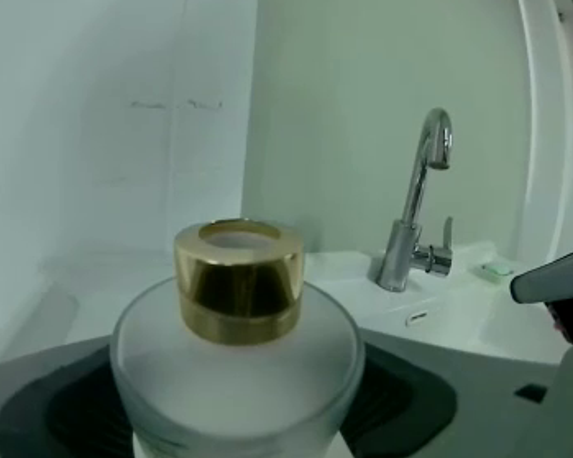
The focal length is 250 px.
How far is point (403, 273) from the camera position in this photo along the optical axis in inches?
15.52

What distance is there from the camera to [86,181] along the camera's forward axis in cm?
23.7

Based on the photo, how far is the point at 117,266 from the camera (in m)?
0.262

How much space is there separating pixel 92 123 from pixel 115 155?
0.163 ft

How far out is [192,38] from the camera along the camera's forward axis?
0.242 metres

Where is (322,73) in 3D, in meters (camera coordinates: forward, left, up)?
(0.477, -0.089, 0.325)

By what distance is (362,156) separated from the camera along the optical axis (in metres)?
0.557

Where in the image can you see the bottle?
(237,358)

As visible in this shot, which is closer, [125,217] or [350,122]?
[125,217]

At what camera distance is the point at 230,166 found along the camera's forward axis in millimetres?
306

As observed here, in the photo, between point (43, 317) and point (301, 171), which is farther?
point (301, 171)

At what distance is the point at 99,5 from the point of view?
0.181 meters

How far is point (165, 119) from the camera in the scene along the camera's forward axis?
257mm

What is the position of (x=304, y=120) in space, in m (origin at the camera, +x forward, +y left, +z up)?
(0.484, -0.043, 0.219)

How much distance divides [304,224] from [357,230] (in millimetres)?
143

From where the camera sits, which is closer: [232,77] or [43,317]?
[43,317]

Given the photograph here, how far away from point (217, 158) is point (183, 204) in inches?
2.93

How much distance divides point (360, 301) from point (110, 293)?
0.338m
